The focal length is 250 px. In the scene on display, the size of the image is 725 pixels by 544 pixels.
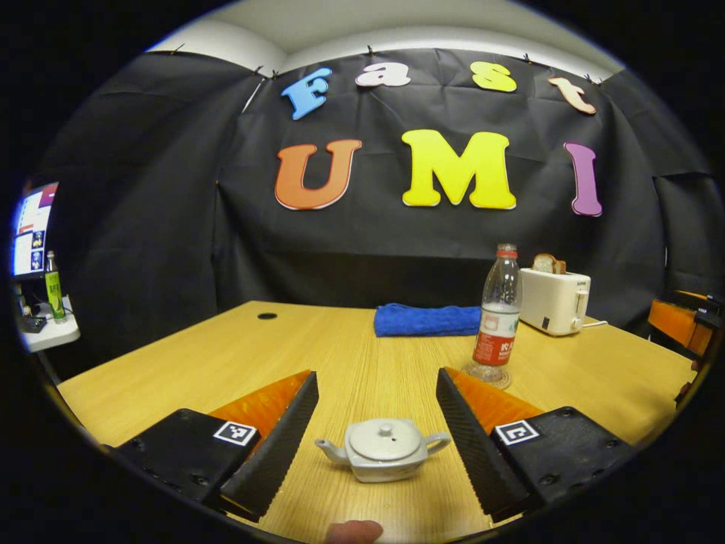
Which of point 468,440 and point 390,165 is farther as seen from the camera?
point 390,165

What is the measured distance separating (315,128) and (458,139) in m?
0.484

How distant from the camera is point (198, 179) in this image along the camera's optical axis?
0.625m

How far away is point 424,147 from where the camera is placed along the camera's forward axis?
59.1 cm

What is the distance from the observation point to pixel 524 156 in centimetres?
51.9

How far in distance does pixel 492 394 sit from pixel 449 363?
0.884 ft

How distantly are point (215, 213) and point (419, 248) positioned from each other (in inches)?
27.73

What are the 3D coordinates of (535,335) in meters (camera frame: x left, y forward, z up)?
(-0.380, 0.409, -0.160)

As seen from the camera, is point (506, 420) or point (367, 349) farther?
point (367, 349)

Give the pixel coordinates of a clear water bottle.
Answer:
[501,317]

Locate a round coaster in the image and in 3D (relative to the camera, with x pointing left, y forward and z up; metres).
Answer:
(502,379), at (-0.196, 0.265, -0.176)

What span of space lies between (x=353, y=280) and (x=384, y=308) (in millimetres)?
137

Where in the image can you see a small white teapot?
(384,451)

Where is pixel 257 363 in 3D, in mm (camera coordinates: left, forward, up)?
(168, 324, -160)

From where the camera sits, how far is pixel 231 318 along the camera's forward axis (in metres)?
0.514

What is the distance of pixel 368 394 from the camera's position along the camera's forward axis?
26.4cm

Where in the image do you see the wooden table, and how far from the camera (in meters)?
[217, 363], 0.300 meters

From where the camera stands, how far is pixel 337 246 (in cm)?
65.5

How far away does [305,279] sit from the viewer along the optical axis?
0.690 m

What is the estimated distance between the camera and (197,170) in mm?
609

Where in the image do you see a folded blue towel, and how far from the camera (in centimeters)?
(425, 319), 49.5 centimeters

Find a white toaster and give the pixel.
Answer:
(556, 301)

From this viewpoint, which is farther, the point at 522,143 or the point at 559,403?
the point at 522,143
